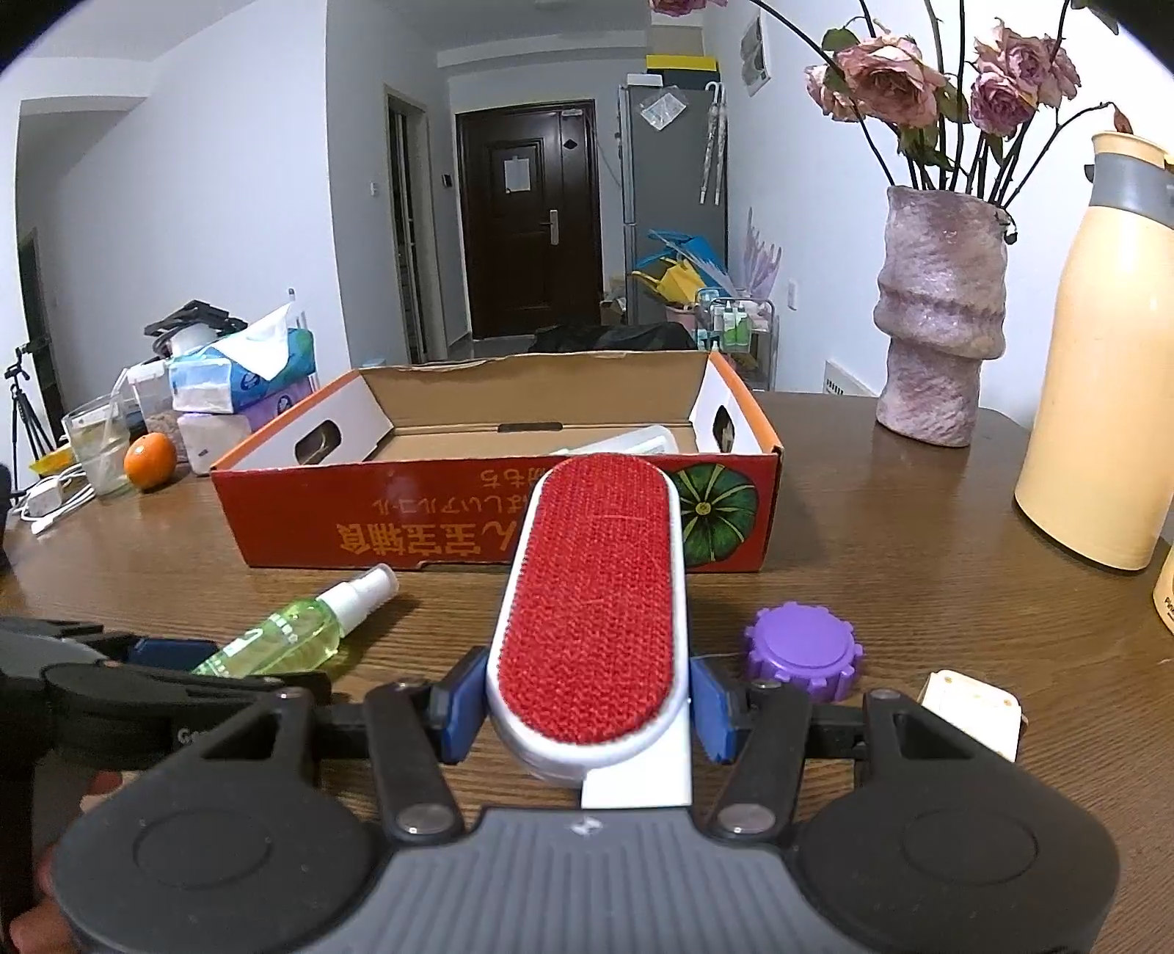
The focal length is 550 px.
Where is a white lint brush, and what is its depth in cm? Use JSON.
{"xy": [595, 595], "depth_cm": 14.0}
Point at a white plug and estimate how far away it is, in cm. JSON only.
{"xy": [969, 712], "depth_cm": 15.0}
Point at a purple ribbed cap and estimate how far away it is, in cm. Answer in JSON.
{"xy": [804, 650], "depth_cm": 20.9}
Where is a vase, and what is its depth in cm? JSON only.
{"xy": [940, 323], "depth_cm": 37.5}
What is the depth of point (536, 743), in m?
0.11
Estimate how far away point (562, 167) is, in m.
3.79
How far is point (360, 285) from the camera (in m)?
2.60
